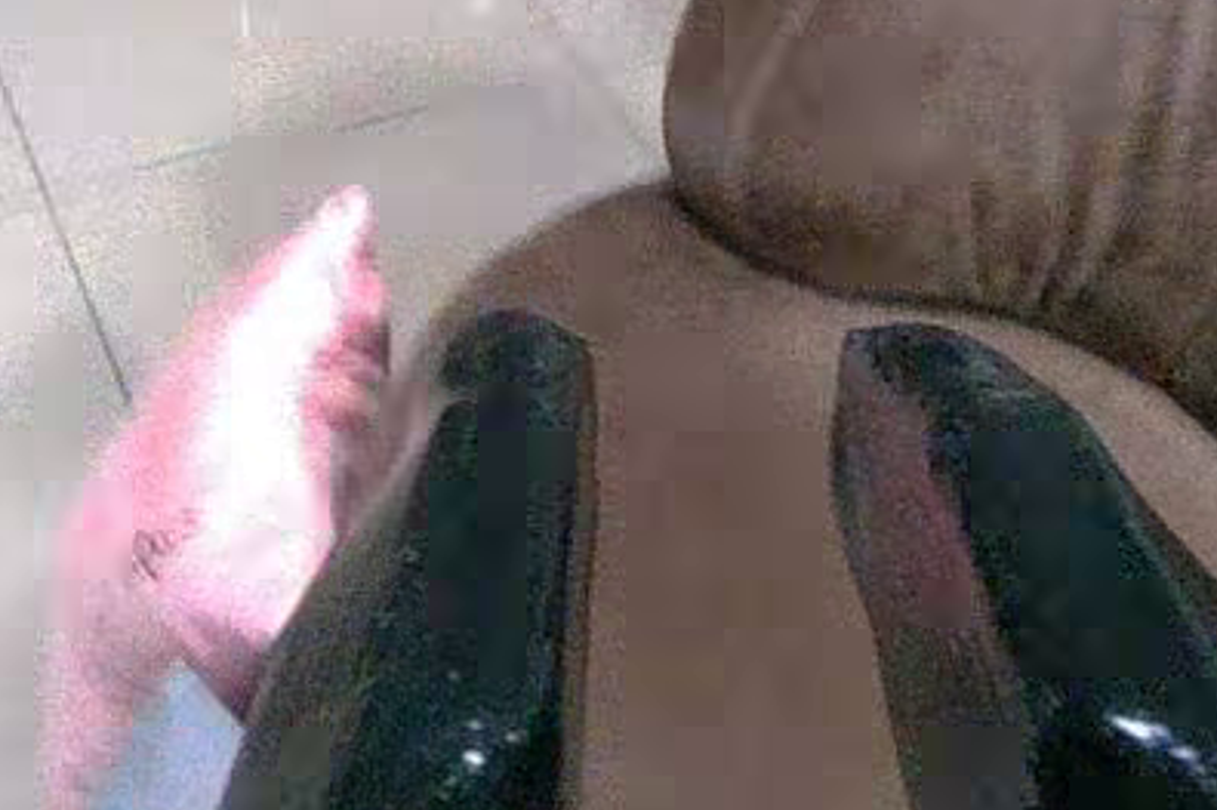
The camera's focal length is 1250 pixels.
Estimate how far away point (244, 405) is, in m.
0.59
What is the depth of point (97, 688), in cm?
63.1
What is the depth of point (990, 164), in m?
0.62
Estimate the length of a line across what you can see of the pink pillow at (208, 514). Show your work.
True size: about 38.8 cm
Edge pixels: (47, 795), (372, 229)
Size in the image = sqrt((372 - 47)^2 + (795 - 229)^2) = 653 px
